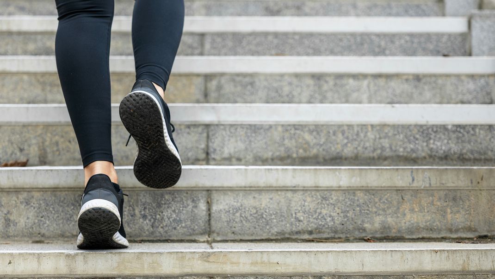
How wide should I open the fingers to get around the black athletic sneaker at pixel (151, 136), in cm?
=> 9.9 centimeters or so.
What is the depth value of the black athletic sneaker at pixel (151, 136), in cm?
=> The black athletic sneaker at pixel (151, 136) sits about 155.9 centimeters away.
